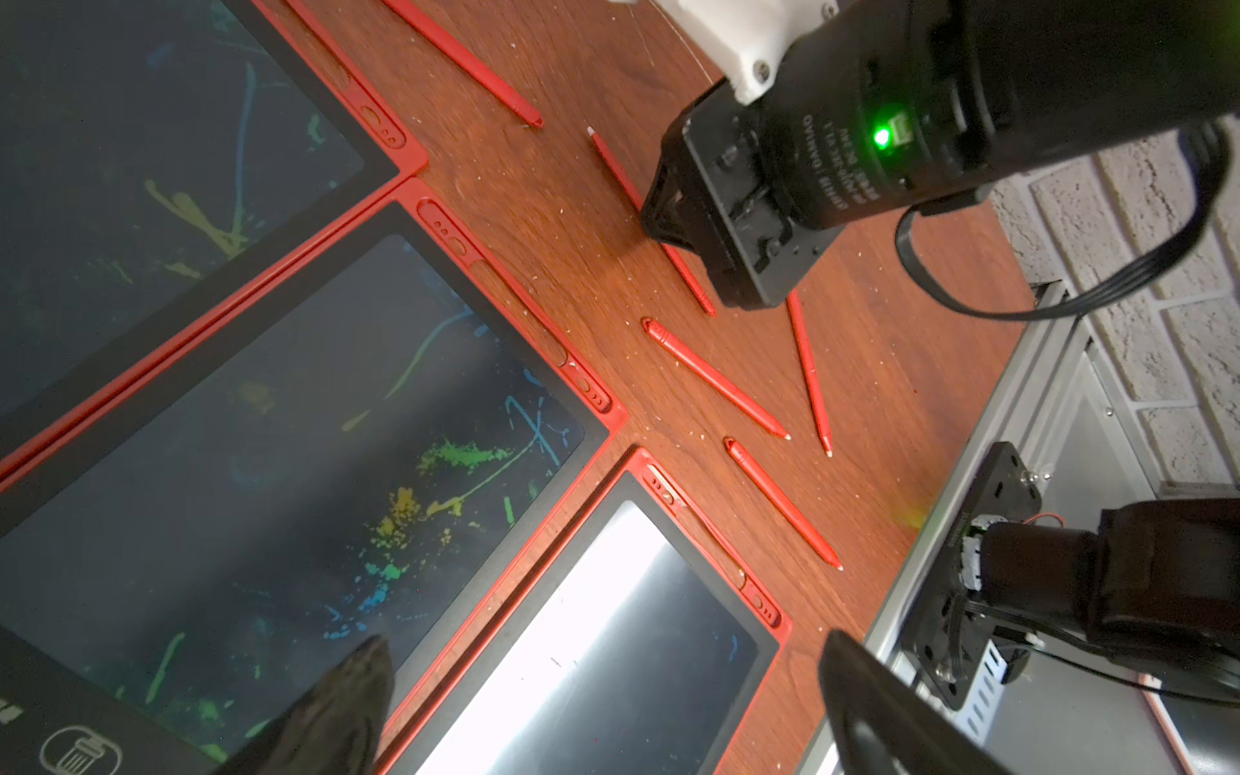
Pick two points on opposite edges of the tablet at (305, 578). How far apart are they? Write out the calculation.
Actual size ≈ 14.3 cm
Edges: (149, 378), (401, 700)
Size in pixels = √((401 - 149)² + (700 - 378)²) = 409 px
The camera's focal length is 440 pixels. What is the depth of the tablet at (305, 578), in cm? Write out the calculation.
Depth = focal length · actual size / size in pixels = 440 · 14.3 / 409 = 15.4 cm
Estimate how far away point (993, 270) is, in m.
0.385
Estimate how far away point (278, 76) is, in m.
0.173
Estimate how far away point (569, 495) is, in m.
0.208
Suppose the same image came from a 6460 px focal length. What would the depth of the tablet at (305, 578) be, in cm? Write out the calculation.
Depth = focal length · actual size / size in pixels = 6460 · 14.3 / 409 = 225.9 cm
